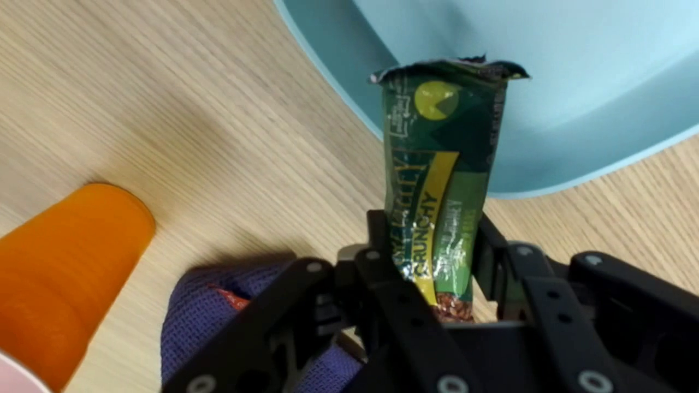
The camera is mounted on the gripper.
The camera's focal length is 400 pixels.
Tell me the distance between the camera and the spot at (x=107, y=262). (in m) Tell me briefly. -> The spot at (x=107, y=262) sits about 0.230 meters away.
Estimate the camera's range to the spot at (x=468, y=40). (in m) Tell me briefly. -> Roughly 0.178 meters.
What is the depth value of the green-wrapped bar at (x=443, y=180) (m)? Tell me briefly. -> 0.132 meters or so.
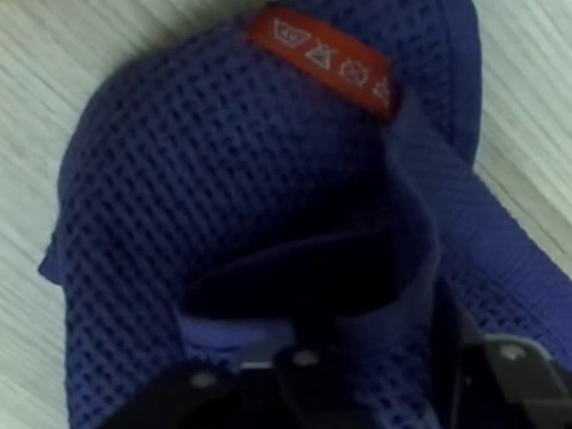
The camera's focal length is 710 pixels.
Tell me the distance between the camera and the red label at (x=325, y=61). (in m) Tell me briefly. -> The red label at (x=325, y=61) sits about 0.168 meters away.
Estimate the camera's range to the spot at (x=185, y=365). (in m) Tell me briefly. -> Roughly 0.122 meters.
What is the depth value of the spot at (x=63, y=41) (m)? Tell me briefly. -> 0.199 meters or so.
